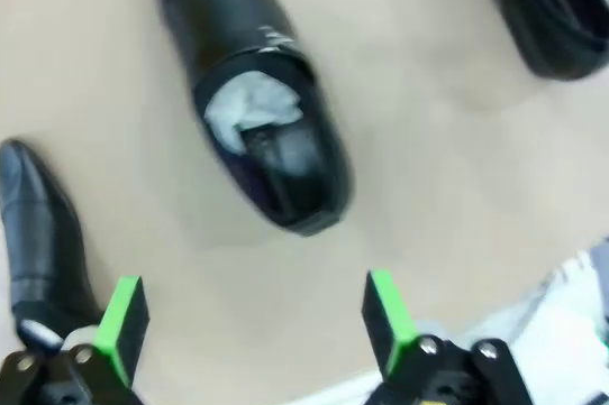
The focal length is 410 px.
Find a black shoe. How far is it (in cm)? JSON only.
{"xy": [263, 113], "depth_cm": 29.4}
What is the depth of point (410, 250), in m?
0.324
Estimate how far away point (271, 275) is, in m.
0.351
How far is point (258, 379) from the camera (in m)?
0.366
